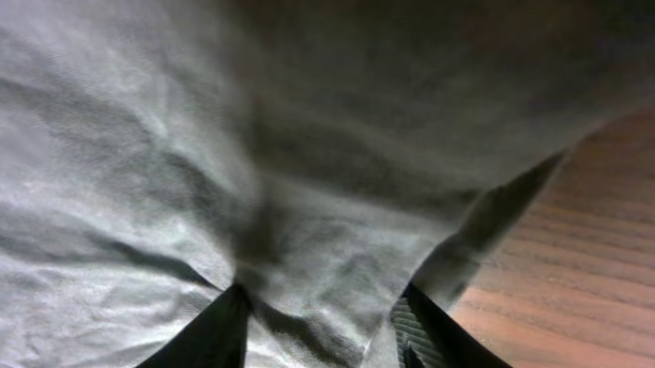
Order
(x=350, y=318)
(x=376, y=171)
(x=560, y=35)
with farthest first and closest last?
(x=350, y=318), (x=376, y=171), (x=560, y=35)

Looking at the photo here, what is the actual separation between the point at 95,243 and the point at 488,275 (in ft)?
0.343

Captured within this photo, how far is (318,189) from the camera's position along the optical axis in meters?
0.079

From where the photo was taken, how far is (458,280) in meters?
0.095

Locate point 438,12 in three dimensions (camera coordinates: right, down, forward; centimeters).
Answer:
(1.8, -2.8, 5.6)

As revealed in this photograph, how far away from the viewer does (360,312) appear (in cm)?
9.7

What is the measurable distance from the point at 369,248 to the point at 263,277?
0.097 ft

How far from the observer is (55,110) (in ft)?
0.237

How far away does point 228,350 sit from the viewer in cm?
7.6

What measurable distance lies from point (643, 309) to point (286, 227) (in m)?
0.090

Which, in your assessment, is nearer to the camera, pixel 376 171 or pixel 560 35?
pixel 560 35

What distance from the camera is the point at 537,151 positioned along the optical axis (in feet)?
0.219

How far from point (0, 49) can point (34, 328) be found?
88 mm

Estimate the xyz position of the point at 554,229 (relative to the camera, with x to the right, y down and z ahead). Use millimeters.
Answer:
(51, 10, 79)

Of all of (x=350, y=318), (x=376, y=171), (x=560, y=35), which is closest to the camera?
(x=560, y=35)

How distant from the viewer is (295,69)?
0.065 meters

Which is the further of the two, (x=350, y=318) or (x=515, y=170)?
(x=350, y=318)

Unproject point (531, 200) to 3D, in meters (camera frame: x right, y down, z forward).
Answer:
(0.043, 0.004, 0.075)

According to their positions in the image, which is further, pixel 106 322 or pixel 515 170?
pixel 106 322

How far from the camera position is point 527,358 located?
0.111 metres

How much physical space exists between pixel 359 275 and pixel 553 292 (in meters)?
0.050

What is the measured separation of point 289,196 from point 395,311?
1.74 inches

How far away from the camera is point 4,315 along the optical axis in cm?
10.3
